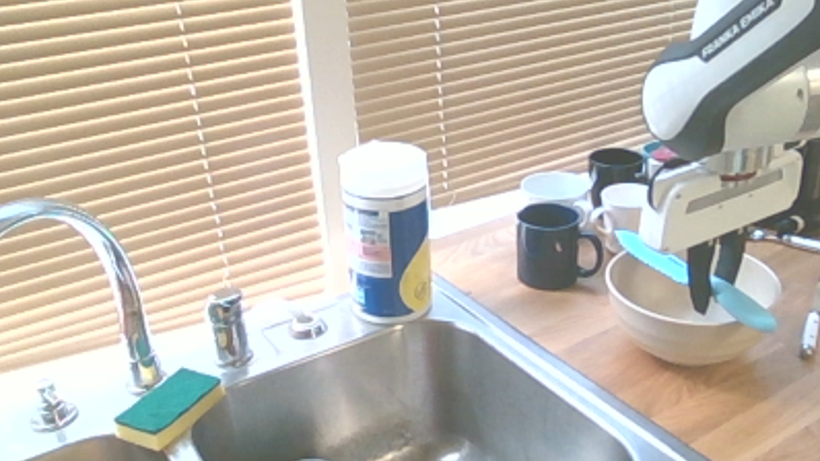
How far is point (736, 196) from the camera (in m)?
0.83
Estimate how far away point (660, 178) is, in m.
0.79
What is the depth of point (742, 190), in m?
0.83
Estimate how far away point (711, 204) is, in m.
0.82
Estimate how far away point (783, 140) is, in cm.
68.9
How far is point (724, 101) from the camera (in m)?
0.62
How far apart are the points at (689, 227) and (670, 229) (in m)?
0.03
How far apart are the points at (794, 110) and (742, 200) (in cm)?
19.0
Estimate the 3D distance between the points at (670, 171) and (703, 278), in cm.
14.2
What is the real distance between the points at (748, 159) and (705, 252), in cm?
11.4
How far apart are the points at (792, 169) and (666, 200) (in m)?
0.17
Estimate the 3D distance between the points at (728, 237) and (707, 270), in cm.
4.2
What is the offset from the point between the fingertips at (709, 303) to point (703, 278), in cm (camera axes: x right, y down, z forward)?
-2.0, -3.0, -3.6
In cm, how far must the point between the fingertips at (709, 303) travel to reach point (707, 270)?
5.9
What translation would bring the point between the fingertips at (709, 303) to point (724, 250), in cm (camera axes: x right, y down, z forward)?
0.6, -6.0, -2.5
